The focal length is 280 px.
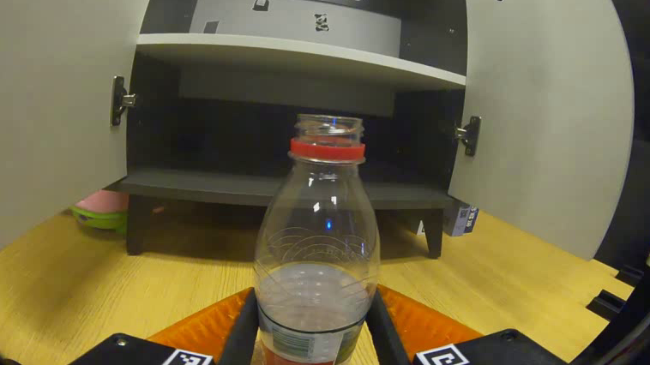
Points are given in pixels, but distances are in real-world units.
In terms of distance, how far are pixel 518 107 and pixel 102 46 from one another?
45.8 cm

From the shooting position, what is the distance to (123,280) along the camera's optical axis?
0.26 m

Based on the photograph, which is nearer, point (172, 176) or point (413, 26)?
point (172, 176)

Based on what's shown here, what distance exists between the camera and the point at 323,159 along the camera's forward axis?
10.4cm

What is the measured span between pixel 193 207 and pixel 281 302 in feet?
1.51

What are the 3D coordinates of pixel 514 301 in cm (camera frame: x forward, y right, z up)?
(30.9, 28.9, -21.5)

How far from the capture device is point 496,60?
27.8cm

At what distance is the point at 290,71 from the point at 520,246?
2.067ft

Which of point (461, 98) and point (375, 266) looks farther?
point (461, 98)

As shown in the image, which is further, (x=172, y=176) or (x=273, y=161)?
(x=273, y=161)

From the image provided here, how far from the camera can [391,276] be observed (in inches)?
15.15

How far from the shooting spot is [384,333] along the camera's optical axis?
10.2 cm

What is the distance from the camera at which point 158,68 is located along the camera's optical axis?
32.3cm

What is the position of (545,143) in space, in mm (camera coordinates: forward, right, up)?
(223, 240, 40)

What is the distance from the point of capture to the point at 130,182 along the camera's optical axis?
274 mm

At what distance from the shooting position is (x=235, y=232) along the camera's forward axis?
0.44 metres

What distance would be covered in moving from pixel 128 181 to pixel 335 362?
311 millimetres
